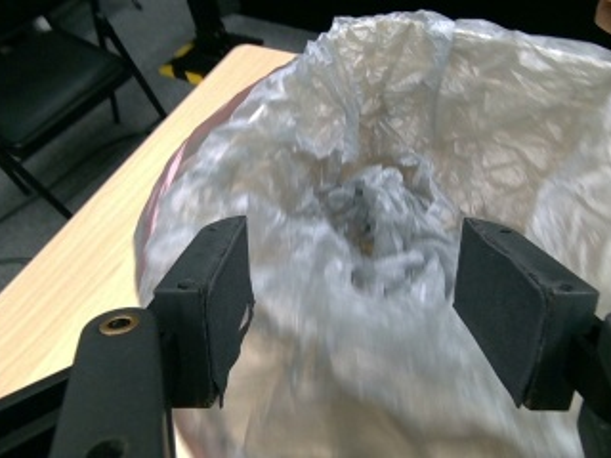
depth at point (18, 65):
120 cm
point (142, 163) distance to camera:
62 cm
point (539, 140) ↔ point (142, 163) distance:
55 cm
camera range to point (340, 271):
18 cm
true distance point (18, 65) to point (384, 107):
135 cm
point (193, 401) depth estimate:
7 cm
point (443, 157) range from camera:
24 cm
